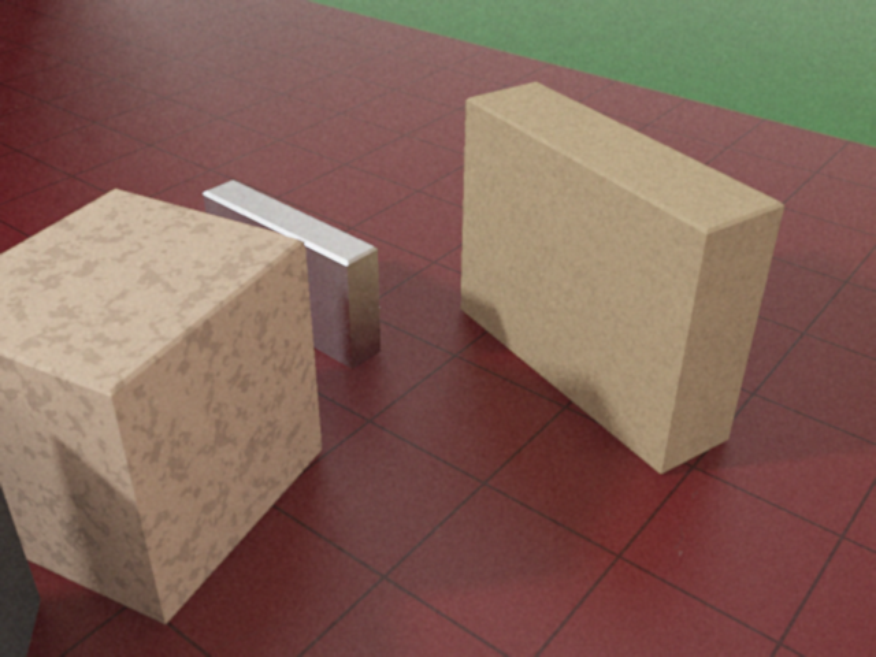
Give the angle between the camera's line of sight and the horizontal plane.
35°.
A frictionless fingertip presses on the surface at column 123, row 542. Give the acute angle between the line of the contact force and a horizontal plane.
0°.
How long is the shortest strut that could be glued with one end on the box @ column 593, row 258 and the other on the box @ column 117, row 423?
7.0 centimetres.
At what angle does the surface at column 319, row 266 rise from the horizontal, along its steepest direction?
90°.
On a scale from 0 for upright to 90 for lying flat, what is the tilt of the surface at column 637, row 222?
0°.
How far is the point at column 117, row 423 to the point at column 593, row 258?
12.6 centimetres.
